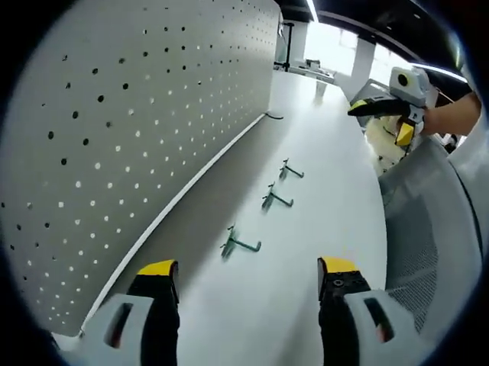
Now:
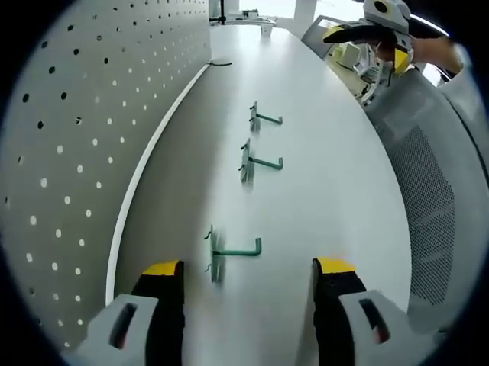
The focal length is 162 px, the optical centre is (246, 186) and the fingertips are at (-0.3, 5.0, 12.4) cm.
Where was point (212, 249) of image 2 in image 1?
[229, 236]
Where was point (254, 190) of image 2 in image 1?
[268, 215]
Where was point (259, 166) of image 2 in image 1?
[276, 200]
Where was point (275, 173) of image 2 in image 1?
[286, 208]
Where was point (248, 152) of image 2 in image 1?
[271, 189]
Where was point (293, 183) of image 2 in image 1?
[298, 217]
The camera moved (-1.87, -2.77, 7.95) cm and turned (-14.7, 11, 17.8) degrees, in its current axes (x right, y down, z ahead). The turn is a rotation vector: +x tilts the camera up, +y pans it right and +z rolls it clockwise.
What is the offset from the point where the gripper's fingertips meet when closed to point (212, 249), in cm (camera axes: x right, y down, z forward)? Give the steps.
Match in image 1: (229, 236)
Lens distortion: small
Without the rotation = (229, 236) rotated by (14.7, -11, -17.8) degrees = (208, 202)
Shift in y = 202 - 249 = -47 px
Pixels from centre = 202 - 186 = 16 px
Depth = (focal length * move down - pixels from centre * move ahead) / shift = (162 * (-2.77) - 16 * 7.95) / (-47) = (-448.74 - 127.2) / (-47) = -575.94 / (-47) = 12.3 cm
Right of the camera ~ -2.8 cm
Down from the camera ~ 5.1 cm
From the fingertips = (right, down, depth) - fingertips = (-2.8, 5.1, 12.3) - (-0.3, 5.0, 12.4) = (-2.5, 0.1, -0.1) cm
Would closing now pinch that exact spot? maybe
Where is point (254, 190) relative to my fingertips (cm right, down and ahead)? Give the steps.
Match in image 1: (268, 215)
Lens distortion: small
Without the rotation = (268, 215) rotated by (14.7, -11, -17.8) degrees = (238, 170)
Shift in y = 170 - 190 = -20 px
Pixels from centre = 170 - 186 = -16 px
Depth = (focal length * move down - pixels from centre * move ahead) / shift = (162 * (-2.77) - (-16) * 7.95) / (-20) = (-448.74 - (-127.2)) / (-20) = -321.54 / (-20) = 16.1 cm
Right of the camera = (x - centre x) * depth / focal length = (254 - 246) * 16.1 / 162 = 0.8 cm
Down from the camera = (y - centre y) * depth / focal length = (190 - 186) * 16.1 / 162 = 0.4 cm
From the fingertips = (right, down, depth) - fingertips = (0.8, 0.4, 16.1) - (-0.3, 5.0, 12.4) = (1.1, -4.6, 3.7) cm
Would closing now pinch that exact spot? no
